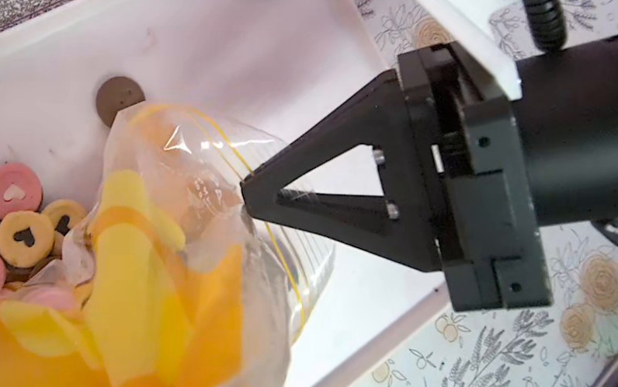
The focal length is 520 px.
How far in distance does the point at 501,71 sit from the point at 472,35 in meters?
0.013

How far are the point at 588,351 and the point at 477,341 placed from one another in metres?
0.091

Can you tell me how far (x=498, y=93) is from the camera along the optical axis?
0.556 ft

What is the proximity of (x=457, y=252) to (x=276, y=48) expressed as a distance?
0.666 feet

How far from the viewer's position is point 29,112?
0.268 metres

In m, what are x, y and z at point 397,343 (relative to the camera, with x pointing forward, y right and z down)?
(0.364, 0.048, 0.084)

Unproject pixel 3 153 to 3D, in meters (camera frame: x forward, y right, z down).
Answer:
(0.261, -0.171, -0.019)

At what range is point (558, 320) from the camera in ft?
1.433

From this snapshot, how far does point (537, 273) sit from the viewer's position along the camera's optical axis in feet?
0.580

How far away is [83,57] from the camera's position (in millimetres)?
285

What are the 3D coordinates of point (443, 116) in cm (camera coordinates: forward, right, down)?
(18.9, 4.2, -2.5)

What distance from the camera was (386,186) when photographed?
195mm

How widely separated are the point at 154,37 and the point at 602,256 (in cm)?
35.9

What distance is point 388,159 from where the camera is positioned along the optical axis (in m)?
0.192

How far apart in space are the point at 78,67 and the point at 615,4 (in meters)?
0.444

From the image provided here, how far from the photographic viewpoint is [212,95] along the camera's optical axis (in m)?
0.325

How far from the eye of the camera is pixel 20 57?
0.875ft
